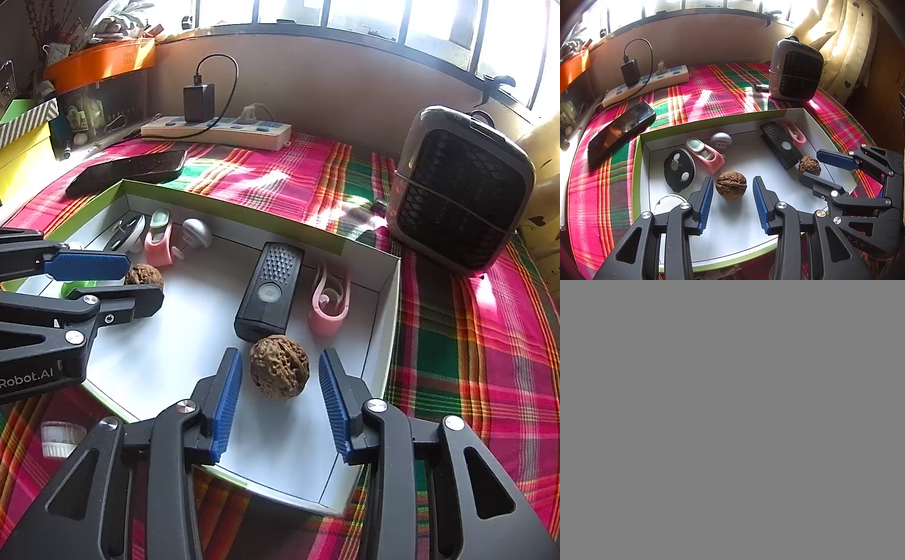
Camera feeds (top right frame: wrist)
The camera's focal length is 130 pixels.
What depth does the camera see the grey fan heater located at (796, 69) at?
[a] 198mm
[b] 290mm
[a]
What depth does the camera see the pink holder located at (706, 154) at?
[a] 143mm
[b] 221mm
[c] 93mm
[a]
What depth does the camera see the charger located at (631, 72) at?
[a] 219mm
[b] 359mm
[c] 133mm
[a]
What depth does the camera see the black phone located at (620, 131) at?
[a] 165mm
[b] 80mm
[a]
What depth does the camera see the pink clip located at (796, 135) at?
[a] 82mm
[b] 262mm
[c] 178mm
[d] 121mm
[c]
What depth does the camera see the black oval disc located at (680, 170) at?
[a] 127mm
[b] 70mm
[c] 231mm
[a]
